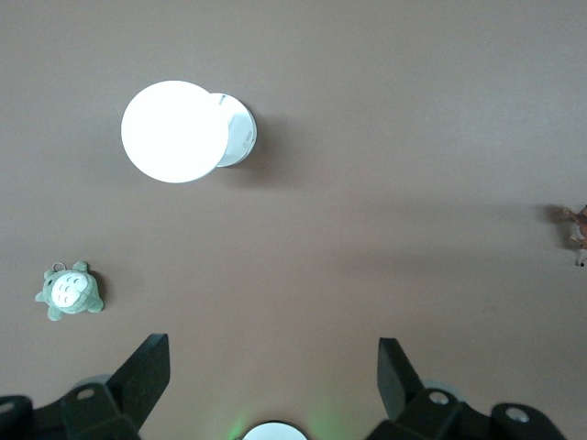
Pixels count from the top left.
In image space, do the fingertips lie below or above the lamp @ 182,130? below
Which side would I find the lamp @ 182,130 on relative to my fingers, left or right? left
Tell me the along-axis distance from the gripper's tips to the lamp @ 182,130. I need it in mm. 244 millimeters
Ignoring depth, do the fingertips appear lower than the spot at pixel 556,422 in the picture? no
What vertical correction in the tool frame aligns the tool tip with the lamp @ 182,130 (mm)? 145 millimeters up
